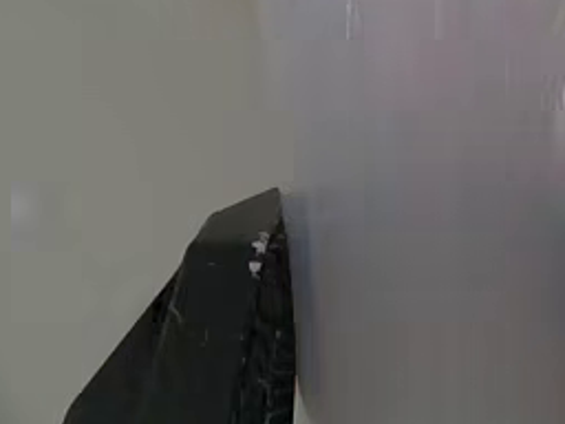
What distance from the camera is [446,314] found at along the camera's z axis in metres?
0.082

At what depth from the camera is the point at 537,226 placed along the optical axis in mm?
78

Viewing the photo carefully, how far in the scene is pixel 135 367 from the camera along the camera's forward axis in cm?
7.0

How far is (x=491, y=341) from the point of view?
0.083 meters

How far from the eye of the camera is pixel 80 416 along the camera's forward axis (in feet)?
0.220

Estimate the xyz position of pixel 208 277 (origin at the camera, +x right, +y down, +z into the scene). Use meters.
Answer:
(-0.006, 0.005, 0.075)

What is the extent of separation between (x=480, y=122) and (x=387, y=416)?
32 millimetres

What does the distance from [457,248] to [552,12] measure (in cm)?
2.3

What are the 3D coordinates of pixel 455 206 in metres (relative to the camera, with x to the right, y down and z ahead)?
(0.016, -0.001, 0.078)

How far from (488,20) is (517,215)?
18 millimetres

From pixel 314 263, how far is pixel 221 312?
17 mm

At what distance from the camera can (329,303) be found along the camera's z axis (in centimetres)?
8.7

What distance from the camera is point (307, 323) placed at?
0.090 meters

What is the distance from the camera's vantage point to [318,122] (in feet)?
0.266

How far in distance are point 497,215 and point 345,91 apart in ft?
0.058

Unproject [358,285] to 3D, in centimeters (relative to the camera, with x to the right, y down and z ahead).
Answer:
(0.7, 0.7, 8.4)

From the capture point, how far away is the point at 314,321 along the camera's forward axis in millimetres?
89
